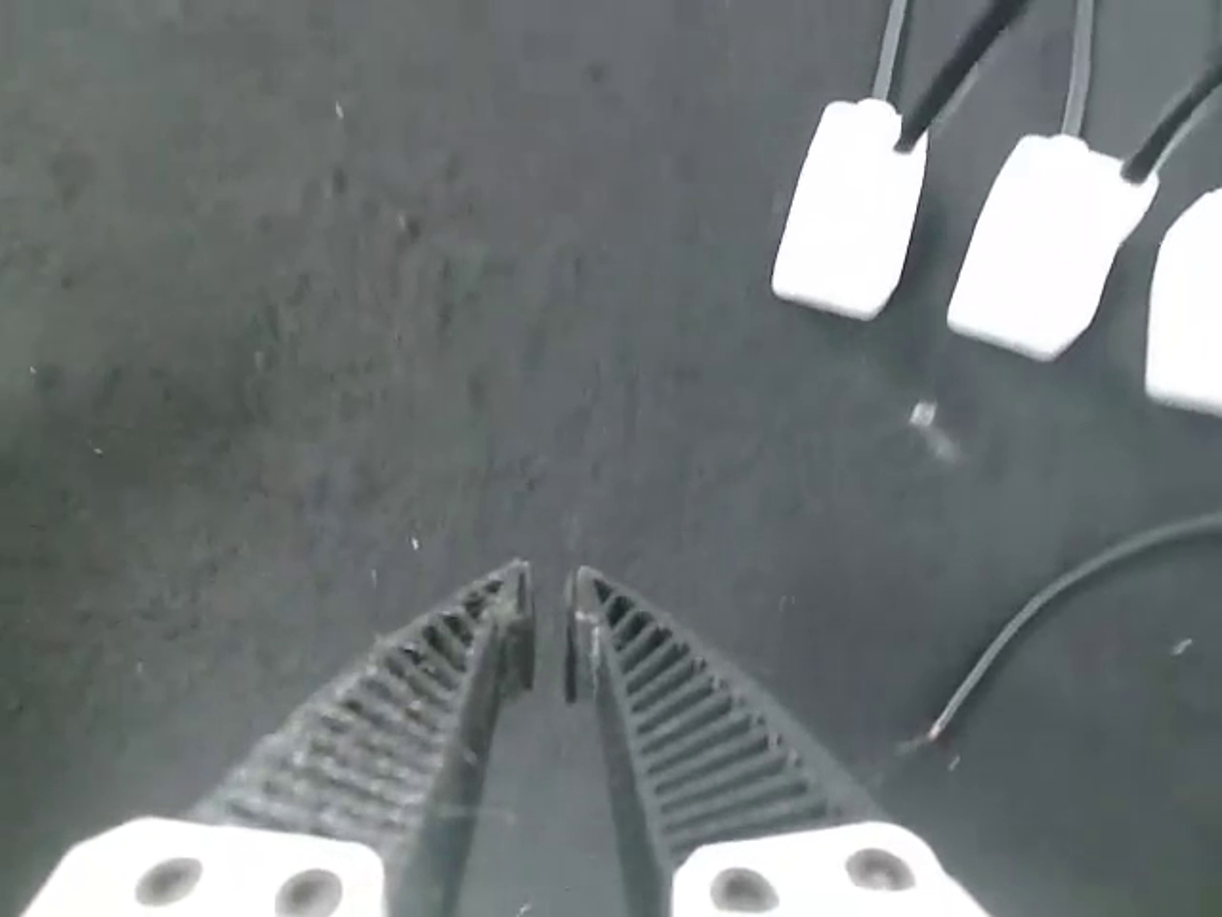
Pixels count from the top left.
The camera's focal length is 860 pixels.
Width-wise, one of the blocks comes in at 1.2in.
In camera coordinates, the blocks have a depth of 8.9in.
